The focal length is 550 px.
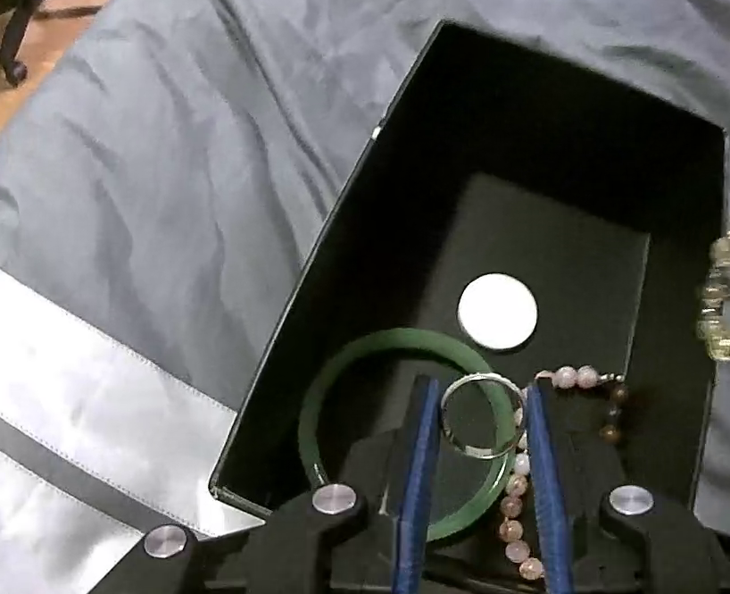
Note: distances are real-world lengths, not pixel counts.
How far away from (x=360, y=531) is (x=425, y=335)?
12.0 centimetres

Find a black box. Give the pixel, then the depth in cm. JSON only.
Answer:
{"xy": [545, 93], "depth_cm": 18.9}

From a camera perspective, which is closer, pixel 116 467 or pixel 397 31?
pixel 116 467

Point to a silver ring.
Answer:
(483, 416)

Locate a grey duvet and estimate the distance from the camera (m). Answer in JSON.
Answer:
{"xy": [331, 48], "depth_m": 0.232}

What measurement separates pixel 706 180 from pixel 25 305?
24.4 centimetres

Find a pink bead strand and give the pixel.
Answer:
[512, 530]

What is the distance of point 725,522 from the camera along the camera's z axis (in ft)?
0.52

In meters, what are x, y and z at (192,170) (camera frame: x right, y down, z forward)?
(-0.068, -0.047, 0.201)

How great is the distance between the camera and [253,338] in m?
0.19

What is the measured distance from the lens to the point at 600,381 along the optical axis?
191 mm

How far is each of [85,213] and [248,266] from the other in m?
0.07

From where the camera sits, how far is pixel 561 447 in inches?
3.64

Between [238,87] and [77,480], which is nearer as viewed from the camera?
[77,480]

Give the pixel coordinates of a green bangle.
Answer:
(349, 379)

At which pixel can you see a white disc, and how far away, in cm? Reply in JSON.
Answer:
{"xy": [498, 313], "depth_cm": 20.4}

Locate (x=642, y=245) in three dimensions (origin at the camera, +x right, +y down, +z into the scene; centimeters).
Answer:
(12.2, -2.2, 22.0)

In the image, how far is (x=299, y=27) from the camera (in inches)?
9.04

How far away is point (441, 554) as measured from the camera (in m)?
0.17

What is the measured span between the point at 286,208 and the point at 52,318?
0.326ft

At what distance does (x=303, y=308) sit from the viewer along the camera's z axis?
147 millimetres

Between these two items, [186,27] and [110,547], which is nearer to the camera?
[110,547]

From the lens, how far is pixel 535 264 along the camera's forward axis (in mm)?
216
